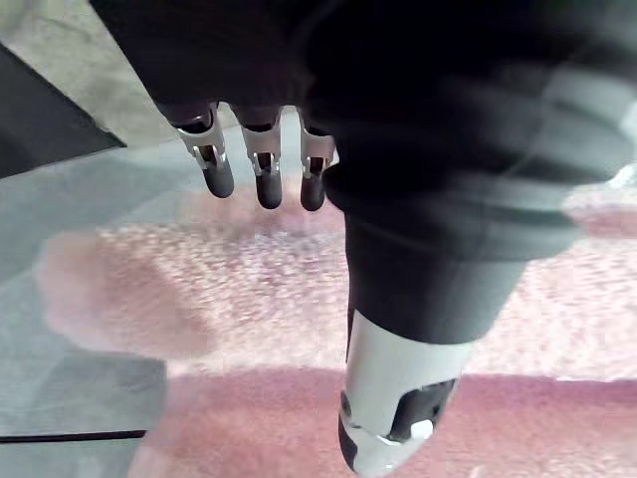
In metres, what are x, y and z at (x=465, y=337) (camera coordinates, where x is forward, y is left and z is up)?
(0.063, -0.030, -0.019)

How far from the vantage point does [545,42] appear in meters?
0.039

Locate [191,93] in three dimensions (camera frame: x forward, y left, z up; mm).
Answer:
(78, 35, 40)

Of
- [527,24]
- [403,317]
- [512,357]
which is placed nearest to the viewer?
[527,24]

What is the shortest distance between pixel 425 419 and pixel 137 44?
108mm

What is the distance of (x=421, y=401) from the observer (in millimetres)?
70

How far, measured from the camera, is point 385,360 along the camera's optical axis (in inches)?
2.64

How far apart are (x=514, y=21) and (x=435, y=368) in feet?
0.204

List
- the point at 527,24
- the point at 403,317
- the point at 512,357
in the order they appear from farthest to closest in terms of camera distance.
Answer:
the point at 512,357, the point at 403,317, the point at 527,24

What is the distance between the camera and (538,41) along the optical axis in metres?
0.040

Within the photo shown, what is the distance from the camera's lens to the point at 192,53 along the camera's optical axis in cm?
6.6

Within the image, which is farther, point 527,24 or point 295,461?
point 295,461

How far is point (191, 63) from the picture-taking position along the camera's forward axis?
0.069 meters

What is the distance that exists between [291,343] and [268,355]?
0.57 inches

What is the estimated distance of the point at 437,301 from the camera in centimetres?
5.8

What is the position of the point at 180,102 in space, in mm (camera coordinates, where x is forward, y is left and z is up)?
(84, 40, 41)

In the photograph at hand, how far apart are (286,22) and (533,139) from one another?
45 mm

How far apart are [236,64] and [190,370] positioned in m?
0.165

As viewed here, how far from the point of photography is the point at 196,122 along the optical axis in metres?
0.109

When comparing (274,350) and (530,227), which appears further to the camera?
(274,350)

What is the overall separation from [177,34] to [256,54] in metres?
0.017

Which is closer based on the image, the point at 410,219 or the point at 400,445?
the point at 410,219

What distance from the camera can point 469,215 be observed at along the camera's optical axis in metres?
0.051
